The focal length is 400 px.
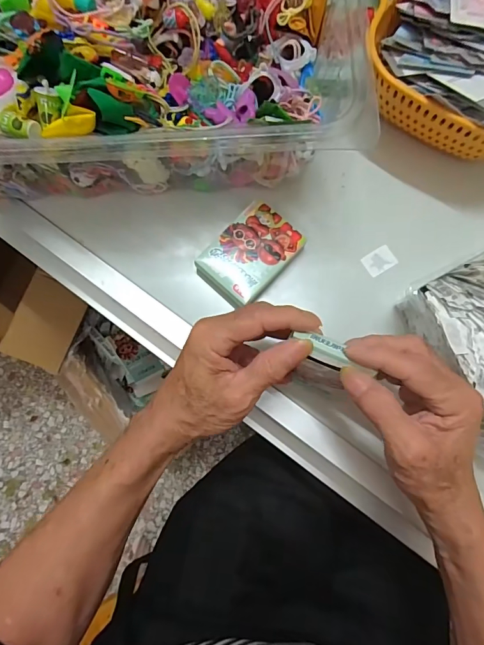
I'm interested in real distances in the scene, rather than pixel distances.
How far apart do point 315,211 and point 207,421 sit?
0.801 feet

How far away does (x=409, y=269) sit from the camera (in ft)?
1.306

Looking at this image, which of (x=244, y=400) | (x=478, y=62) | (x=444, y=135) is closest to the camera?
(x=244, y=400)

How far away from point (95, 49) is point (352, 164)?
26.3cm

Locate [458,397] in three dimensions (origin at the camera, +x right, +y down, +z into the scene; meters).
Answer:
(0.142, 0.049, 0.264)

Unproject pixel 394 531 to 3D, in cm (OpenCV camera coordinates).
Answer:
(15.3, 21.0, 40.3)

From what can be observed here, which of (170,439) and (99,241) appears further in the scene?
(99,241)

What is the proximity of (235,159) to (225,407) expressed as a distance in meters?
0.222

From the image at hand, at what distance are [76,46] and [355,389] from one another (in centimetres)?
31.0

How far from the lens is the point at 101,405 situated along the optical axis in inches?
29.84

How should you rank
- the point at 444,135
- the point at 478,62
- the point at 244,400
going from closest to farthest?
the point at 244,400 → the point at 478,62 → the point at 444,135

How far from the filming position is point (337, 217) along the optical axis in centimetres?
41.4

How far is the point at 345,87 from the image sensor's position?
0.411 metres

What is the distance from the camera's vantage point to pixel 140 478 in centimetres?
30.1

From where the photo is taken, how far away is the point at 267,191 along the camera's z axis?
0.411 metres

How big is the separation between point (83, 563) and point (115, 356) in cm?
53.3

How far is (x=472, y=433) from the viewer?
266 millimetres

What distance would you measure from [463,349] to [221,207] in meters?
0.265

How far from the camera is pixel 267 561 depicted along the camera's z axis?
0.446 metres

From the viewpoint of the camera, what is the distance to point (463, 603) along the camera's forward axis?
0.283 m

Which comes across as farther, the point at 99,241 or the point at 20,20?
the point at 99,241

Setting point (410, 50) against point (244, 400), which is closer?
point (244, 400)

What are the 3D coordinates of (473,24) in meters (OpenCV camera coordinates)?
(0.198, -0.255, 0.345)
